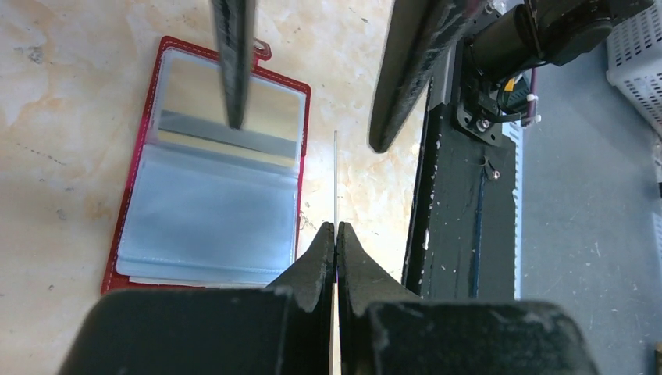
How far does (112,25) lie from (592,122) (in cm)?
61.2

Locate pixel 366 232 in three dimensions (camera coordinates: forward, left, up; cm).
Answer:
(26.0, -2.3, -3.4)

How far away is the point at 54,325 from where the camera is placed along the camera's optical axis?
0.514ft

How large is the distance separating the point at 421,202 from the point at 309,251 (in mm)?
208

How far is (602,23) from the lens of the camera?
26.6 cm

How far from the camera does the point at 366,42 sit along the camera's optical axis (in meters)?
0.307

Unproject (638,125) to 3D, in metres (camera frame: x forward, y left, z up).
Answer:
(0.605, -0.547, 0.113)

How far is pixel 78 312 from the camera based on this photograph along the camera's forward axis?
0.531 ft

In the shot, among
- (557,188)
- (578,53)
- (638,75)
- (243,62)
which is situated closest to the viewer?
(243,62)

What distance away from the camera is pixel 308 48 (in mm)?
272

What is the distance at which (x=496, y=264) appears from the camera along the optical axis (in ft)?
1.052

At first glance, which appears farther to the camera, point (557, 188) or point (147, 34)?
point (557, 188)

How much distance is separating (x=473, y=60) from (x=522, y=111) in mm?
95

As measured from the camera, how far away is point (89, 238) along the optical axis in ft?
0.560

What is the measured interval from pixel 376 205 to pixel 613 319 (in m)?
0.363

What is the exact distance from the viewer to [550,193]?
15.83 inches

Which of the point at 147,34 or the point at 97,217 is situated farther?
the point at 147,34

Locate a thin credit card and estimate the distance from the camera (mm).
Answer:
(336,180), 256 mm
